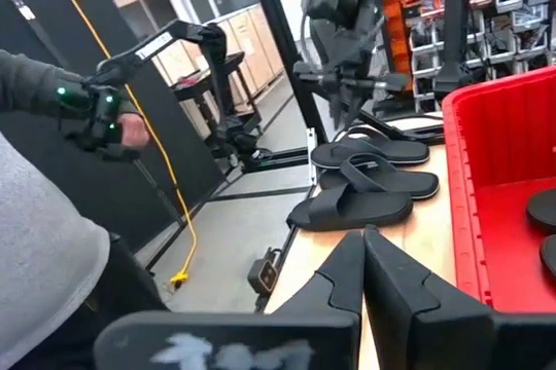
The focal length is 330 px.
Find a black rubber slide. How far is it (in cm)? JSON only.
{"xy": [382, 178], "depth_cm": 72.1}
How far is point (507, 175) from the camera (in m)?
0.612
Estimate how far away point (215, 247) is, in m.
2.229
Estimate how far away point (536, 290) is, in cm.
43.5
